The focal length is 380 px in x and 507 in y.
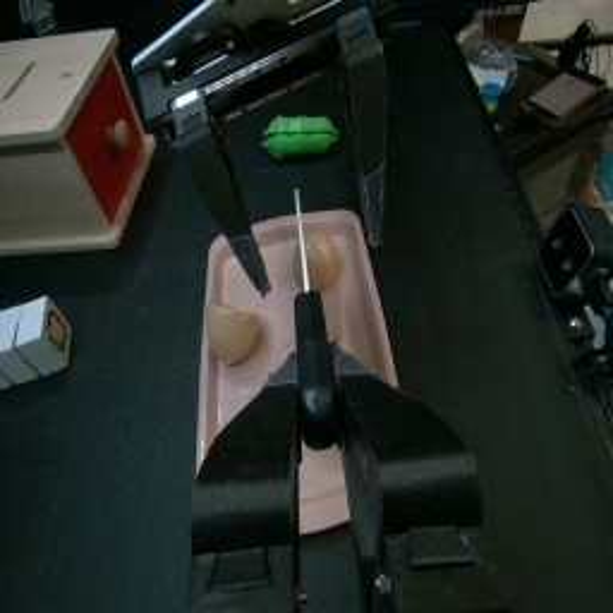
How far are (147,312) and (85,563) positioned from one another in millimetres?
154

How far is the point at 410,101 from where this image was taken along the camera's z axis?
1.465 feet

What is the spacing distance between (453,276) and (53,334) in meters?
0.330

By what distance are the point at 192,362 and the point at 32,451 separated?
12.8 cm

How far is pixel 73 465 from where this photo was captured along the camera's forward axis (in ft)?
0.900

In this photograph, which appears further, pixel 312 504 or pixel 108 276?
pixel 108 276

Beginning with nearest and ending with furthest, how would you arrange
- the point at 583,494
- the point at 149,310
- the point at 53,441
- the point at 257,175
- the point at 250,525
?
the point at 250,525, the point at 583,494, the point at 53,441, the point at 149,310, the point at 257,175

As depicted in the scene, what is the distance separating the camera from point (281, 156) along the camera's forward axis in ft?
1.364

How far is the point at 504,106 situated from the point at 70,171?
0.683m

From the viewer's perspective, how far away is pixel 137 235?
386 millimetres

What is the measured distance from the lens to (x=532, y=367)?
0.268 metres

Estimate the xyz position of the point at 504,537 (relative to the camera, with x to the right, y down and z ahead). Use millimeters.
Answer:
(116, 101, 220)

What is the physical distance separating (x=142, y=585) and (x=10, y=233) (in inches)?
12.20

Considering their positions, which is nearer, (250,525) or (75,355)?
(250,525)

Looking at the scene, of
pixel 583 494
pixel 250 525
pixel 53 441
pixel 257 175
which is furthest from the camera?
pixel 257 175

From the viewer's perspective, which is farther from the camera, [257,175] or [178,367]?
[257,175]

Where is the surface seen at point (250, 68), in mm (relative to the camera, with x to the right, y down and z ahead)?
(-27, -83, 172)

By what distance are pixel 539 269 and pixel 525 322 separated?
0.151 ft

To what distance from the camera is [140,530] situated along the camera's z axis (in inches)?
9.74

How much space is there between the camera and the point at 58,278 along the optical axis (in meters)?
0.369

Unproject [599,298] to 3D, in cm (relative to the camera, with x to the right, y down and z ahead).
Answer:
(20.5, -0.6, 26.1)

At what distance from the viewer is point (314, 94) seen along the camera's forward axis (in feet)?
1.576

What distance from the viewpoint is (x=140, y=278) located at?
35.7 centimetres
